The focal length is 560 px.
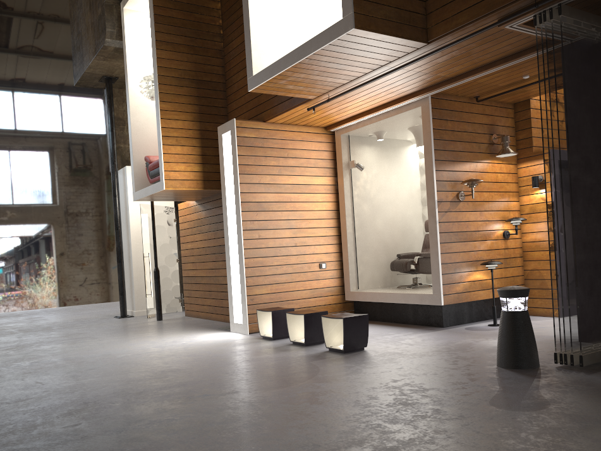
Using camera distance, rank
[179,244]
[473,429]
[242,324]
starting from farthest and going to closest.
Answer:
1. [179,244]
2. [242,324]
3. [473,429]

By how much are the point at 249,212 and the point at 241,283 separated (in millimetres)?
1025

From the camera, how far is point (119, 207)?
1189 cm

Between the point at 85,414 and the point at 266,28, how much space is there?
479cm

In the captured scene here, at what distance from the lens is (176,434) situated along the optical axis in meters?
3.47

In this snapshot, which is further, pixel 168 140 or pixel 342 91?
pixel 168 140

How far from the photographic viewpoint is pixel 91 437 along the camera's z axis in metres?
3.50

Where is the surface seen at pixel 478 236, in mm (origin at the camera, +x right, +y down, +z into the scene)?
(2409, 157, 7635)

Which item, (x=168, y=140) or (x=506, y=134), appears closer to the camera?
(x=506, y=134)

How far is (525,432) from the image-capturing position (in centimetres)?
312

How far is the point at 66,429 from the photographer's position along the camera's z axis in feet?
12.1

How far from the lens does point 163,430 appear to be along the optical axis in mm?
3560

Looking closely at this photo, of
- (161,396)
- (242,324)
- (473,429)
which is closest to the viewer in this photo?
(473,429)

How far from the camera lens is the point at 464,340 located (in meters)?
6.30

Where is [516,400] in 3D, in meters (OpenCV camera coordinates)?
(1.47, 1.19, 3.77)

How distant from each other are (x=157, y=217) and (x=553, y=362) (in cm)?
869

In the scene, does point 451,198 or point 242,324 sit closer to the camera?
point 451,198

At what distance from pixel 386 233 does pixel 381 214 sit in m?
0.32

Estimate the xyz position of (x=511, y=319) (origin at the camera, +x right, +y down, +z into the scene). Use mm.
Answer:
(1813, 804, 4794)

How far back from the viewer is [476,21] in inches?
203

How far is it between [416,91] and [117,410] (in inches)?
206

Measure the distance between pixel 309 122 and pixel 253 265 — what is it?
2332mm

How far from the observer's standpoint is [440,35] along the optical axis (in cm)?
548
